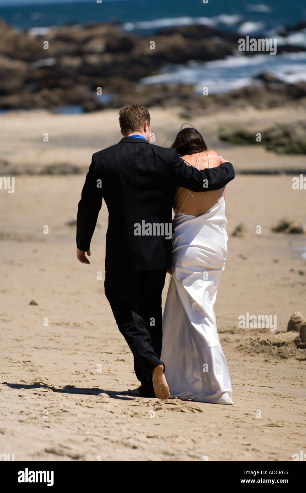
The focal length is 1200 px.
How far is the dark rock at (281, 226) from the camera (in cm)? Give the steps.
Edge pixels: (275, 232), (291, 220)
Actual size: about 31.5 cm
Apparent size = sqrt((291 - 275)^2 + (232 - 220)^2) = 20 px
Depth = focal length * actual size / apparent size = 1200 * 31.5 / 20 = 1890.0 cm
